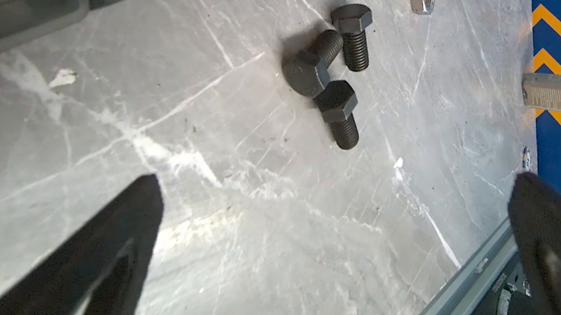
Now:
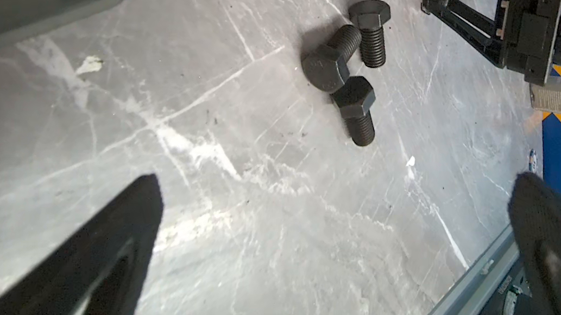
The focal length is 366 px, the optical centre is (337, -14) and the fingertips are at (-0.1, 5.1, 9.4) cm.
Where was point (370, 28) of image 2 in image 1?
[352, 32]
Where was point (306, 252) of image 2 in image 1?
[290, 256]
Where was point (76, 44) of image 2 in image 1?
[49, 58]
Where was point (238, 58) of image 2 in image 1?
[217, 66]
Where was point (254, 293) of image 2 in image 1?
[238, 298]
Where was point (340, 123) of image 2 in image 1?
[324, 127]
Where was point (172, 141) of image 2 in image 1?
[149, 151]
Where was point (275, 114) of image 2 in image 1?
[255, 120]
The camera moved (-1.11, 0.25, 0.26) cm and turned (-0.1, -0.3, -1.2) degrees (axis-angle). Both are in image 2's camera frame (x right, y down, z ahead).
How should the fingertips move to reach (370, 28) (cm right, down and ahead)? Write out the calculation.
Same point in image 1: (352, 32)
Lens distortion: small
With the camera's turn undone = (352, 32) rotated by (0.1, 0.3, 1.2) degrees = (353, 32)
Parallax in x = 353 - 370 = -17 px
Pixels from centre = 353 - 337 = 16 px
Depth = (focal length * move right - pixels from centre * move ahead) / parallax = (366 * (-1.11) - 16 * 0.26) / (-17) = (-406.26 - 4.16) / (-17) = -410.42 / (-17) = 24.1 cm
Right of the camera: about 2.1 cm
Down from the camera: about 2.6 cm
Offset = (right, down, depth) - fingertips = (2.1, 2.6, 24.1) - (-0.1, 5.1, 9.4) = (2.2, -2.5, 14.7) cm
Is that point where the fingertips would close? no
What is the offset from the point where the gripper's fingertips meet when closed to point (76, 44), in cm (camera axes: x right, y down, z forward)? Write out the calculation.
Same point in image 1: (49, 58)
Lens distortion: small
With the camera's turn undone = (49, 58) rotated by (0.1, 0.3, 1.2) degrees = (51, 51)
Parallax in x = 51 - 76 = -25 px
Pixels from centre = 51 - 337 = -286 px
Depth = (focal length * move right - pixels from centre * move ahead) / parallax = (366 * (-1.11) - (-286) * 0.26) / (-25) = (-406.26 - (-74.36)) / (-25) = -331.9 / (-25) = 13.3 cm
Right of the camera = (x - centre x) * depth / focal length = (76 - 337) * 13.3 / 366 = -9.5 cm
Down from the camera = (y - centre y) * depth / focal length = (44 - (-14)) * 13.3 / 366 = 2.1 cm
Offset = (right, down, depth) - fingertips = (-9.5, 2.1, 13.3) - (-0.1, 5.1, 9.4) = (-9.4, -3.0, 3.9) cm
Is that point where the fingertips would close? no
